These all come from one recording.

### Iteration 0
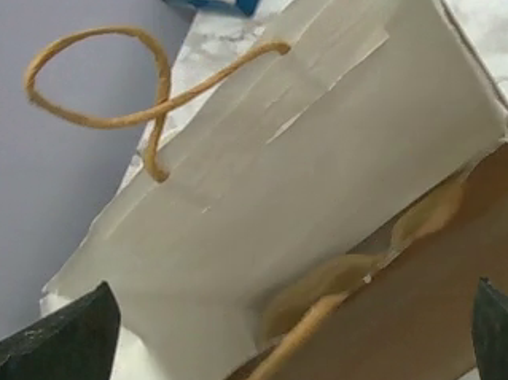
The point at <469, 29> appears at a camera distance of 20.9 in.
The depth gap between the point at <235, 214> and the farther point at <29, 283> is 15.5 in.
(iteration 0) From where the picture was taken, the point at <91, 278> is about 11.3 in away.

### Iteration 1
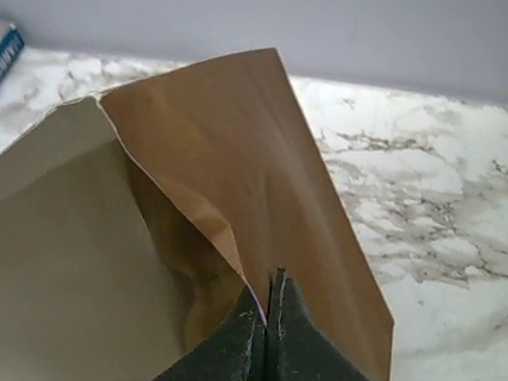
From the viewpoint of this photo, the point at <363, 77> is 24.8 in away.
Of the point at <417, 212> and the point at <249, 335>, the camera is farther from the point at <417, 212>.

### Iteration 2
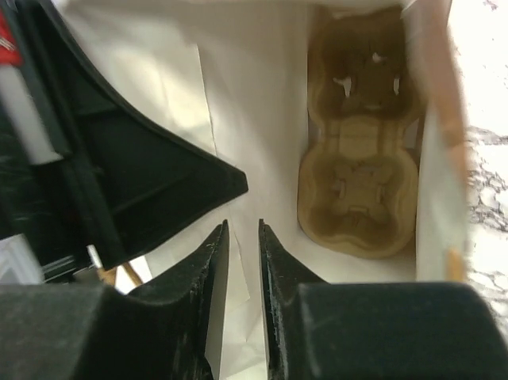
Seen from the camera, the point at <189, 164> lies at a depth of 5.8 in.

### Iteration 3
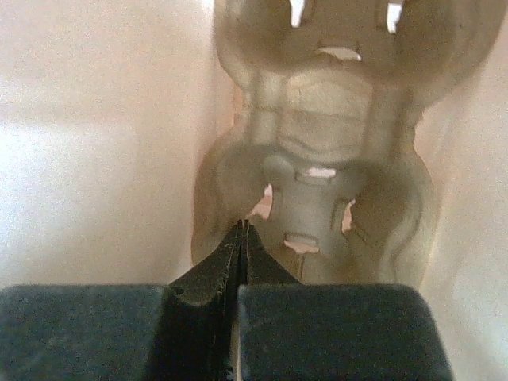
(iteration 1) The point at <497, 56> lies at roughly 22.2 in from the camera.
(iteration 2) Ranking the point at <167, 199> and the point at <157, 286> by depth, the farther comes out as the point at <167, 199>.
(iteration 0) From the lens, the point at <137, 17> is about 27.7 in away.
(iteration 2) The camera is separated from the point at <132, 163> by 5.0 in.
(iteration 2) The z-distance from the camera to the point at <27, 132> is 3.6 in.
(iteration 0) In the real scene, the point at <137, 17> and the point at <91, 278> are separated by 18.7 in, point to point.
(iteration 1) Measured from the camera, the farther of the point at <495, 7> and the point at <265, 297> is the point at <495, 7>.
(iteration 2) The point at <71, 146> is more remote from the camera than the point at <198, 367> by 1.0 in.
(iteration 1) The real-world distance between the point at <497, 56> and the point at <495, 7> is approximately 2.3 in.
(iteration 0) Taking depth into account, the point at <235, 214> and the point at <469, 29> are 13.6 in apart.
